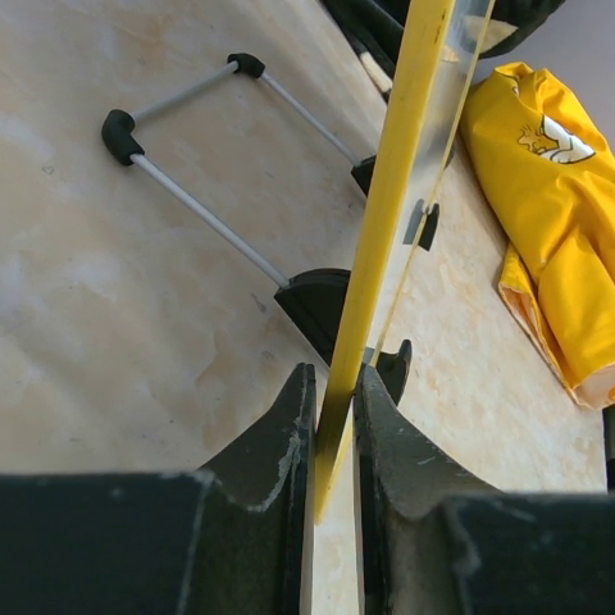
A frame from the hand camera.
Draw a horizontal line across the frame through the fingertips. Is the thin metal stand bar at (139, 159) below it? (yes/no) No.
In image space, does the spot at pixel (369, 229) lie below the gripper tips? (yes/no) No.
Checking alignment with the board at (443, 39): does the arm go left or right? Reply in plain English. The lateral correction needed for the board at (443, 39) is to the right.
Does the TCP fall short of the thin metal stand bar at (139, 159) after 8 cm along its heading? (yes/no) Yes
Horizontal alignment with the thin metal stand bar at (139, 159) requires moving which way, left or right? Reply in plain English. Compared with the jaws, the thin metal stand bar at (139, 159) is off to the left.
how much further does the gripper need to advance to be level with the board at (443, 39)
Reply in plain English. The forward distance from the fingertips along the approach axis to the board at (443, 39) is 0.8 cm.
